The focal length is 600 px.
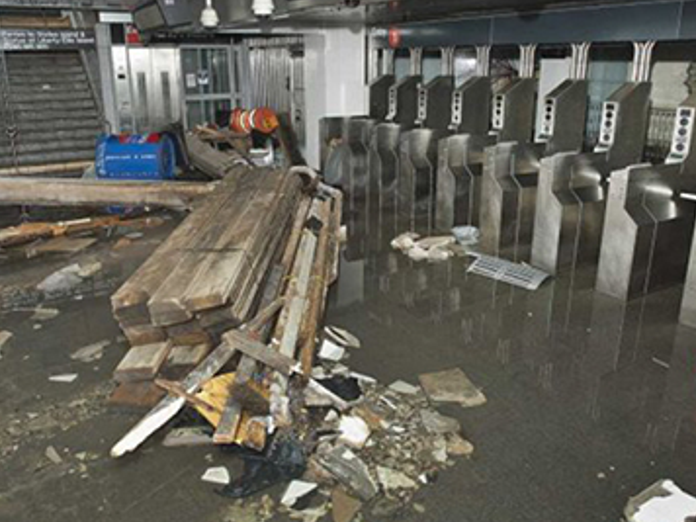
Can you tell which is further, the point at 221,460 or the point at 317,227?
the point at 317,227

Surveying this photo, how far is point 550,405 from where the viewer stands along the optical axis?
343 cm

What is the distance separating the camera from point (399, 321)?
4.52 m

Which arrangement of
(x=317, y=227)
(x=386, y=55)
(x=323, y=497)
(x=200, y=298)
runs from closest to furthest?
(x=323, y=497) → (x=200, y=298) → (x=317, y=227) → (x=386, y=55)

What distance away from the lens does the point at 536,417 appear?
3.31m

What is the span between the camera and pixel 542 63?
23.8 feet

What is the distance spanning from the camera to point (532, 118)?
22.0 feet

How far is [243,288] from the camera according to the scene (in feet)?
12.3

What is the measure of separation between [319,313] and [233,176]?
298cm

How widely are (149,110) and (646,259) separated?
28.5ft

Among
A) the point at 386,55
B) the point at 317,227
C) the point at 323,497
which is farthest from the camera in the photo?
the point at 386,55

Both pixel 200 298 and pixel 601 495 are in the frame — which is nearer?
pixel 601 495

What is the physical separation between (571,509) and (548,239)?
321 centimetres

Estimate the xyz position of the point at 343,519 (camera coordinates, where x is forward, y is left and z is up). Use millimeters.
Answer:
(2559, 22, -1105)

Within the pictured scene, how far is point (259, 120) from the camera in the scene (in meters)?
9.64

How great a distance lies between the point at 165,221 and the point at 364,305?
11.7 feet

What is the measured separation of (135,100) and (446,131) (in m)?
5.98

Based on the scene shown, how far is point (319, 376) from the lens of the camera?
11.9 feet

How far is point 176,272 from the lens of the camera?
3.67 metres

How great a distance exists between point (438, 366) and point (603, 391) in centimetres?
97

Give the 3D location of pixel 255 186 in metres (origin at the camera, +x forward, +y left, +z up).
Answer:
(6.17, 0.96, 0.77)

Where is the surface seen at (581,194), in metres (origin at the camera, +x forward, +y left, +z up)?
(5.51, -2.14, 0.61)

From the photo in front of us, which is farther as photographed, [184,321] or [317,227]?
[317,227]
